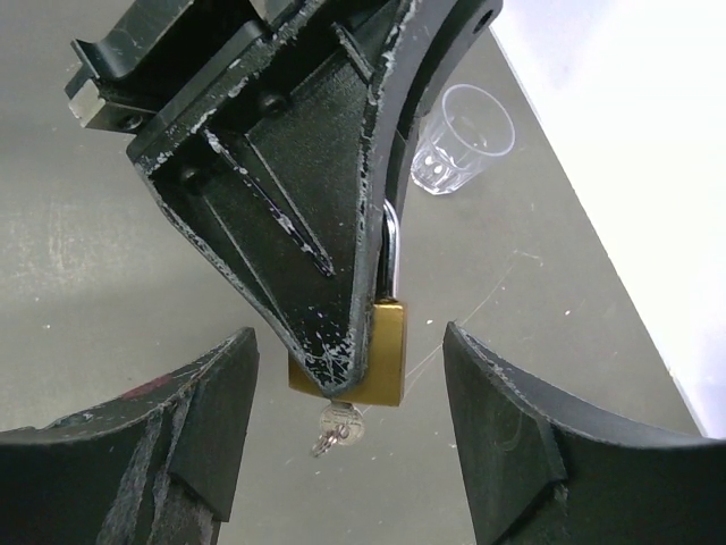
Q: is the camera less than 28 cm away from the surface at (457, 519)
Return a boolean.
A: False
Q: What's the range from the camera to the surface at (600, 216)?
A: The surface at (600, 216) sits 59.2 cm from the camera.
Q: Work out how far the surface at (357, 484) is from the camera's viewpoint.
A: Measured from the camera, the surface at (357, 484) is 34.9 cm away.
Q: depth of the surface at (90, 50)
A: In camera coordinates, the surface at (90, 50) has a depth of 9.8 cm.
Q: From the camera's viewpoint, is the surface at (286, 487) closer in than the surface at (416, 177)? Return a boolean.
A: True
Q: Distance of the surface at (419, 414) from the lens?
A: The surface at (419, 414) has a depth from the camera of 39.1 cm.
